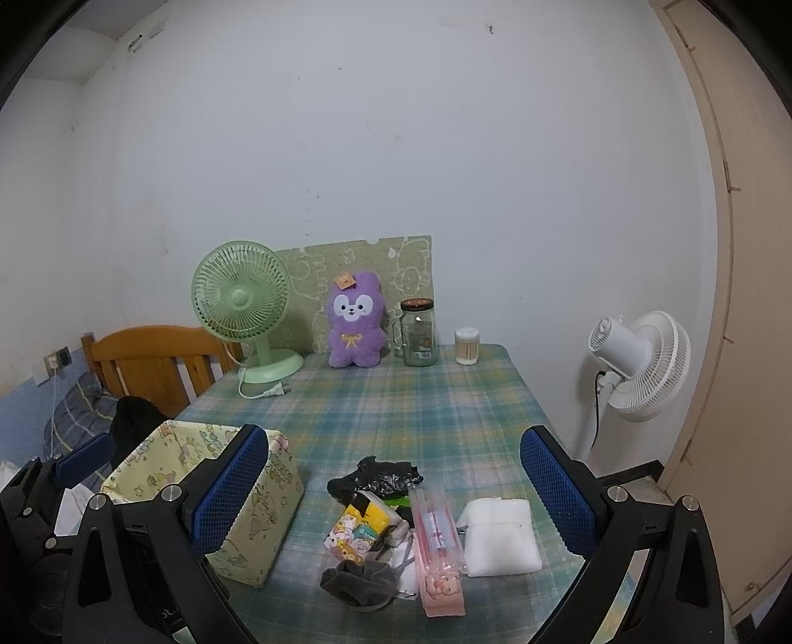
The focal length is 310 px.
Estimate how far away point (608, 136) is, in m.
0.541
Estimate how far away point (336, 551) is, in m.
0.238
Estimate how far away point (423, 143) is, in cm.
61.0
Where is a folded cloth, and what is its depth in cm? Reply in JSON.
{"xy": [500, 534], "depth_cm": 23.3}
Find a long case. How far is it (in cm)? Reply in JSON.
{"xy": [440, 555], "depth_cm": 21.7}
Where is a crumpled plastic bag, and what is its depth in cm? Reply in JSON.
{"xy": [376, 478], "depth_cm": 30.2}
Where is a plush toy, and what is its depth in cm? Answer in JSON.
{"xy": [355, 321], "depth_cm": 66.8}
